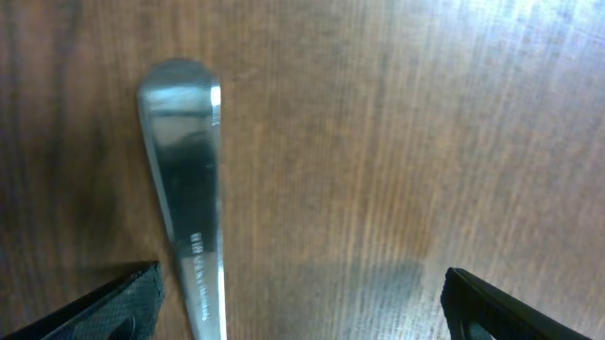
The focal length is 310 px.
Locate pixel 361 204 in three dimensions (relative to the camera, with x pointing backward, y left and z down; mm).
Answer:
(-93, -19, 11)

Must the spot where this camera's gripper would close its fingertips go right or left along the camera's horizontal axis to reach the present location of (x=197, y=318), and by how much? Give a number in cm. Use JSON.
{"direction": "left", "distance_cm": 3.4}

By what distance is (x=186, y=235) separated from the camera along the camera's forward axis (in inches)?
3.51

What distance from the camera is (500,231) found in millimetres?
100

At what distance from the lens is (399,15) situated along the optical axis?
2.99 inches

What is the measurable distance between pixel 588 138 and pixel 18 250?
0.17 meters

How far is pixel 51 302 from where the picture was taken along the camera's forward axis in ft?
0.32

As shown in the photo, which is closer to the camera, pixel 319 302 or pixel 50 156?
pixel 50 156

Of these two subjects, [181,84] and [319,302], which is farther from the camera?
[319,302]

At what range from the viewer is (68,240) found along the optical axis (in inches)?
3.55

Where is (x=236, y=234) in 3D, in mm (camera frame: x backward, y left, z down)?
(-93, 19, 20)

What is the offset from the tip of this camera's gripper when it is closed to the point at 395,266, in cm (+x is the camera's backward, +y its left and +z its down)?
(-0.7, -3.2, -0.2)

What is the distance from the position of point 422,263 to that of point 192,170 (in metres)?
0.08

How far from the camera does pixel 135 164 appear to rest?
0.276 feet

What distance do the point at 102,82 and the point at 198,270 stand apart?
5.9cm

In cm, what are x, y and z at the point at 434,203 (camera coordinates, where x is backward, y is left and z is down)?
(-9.5, -4.2, 1.1)

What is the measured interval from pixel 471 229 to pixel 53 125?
0.411 feet

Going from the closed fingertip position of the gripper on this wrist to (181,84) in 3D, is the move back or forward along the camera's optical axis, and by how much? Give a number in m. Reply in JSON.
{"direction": "back", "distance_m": 0.021}

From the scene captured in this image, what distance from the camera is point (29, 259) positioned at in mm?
91

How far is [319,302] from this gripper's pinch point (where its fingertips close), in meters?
0.02

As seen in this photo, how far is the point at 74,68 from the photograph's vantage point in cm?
7.4

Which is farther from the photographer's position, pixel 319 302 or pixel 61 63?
pixel 319 302

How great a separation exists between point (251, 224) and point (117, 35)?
0.06 meters

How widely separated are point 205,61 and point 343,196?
0.174ft

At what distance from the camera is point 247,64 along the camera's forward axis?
7.7 centimetres
